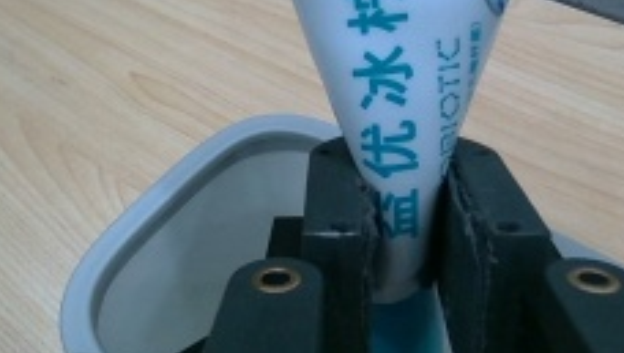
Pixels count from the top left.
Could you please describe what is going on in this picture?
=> A black two-jawed gripper is holding a pale tube with teal Chinese lettering on it. Behind and below it is a grey container with rounded corners, resting on a light wood-grain surface.
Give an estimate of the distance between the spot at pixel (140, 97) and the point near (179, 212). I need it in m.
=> 0.188m
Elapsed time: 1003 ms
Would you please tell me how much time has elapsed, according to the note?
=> The elapsed time is 1003 ms.
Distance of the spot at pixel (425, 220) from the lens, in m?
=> 0.091m
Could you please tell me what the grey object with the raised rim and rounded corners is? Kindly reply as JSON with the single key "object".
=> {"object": "container"}
